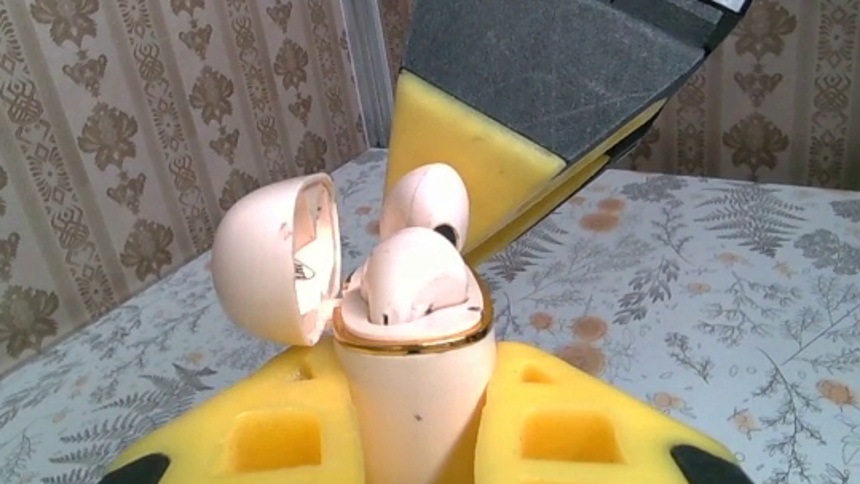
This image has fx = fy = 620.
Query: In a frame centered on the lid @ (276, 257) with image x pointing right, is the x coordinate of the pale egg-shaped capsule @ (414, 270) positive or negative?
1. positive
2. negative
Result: 1
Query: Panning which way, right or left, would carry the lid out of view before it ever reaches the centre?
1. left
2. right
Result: 2
